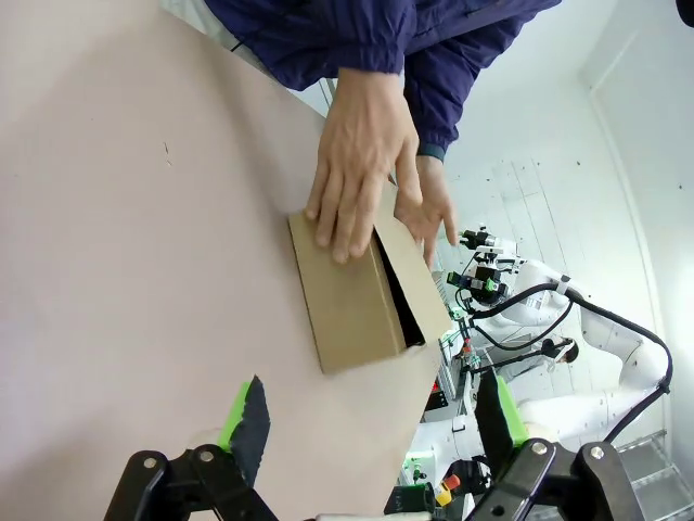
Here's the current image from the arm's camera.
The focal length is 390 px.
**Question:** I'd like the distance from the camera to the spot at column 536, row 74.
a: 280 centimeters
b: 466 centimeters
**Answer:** a

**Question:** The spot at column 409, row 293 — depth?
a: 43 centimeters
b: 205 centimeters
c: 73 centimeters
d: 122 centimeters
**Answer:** a

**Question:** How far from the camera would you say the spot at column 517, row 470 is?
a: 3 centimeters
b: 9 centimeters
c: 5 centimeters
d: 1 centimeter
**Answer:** b

